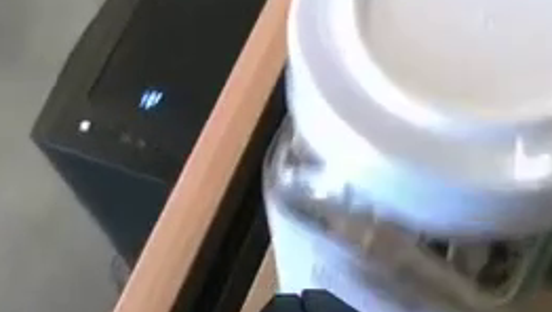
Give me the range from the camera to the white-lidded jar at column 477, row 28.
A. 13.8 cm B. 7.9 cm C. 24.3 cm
B
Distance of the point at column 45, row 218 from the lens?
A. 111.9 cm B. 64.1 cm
A
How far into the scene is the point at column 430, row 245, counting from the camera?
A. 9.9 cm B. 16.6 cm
A
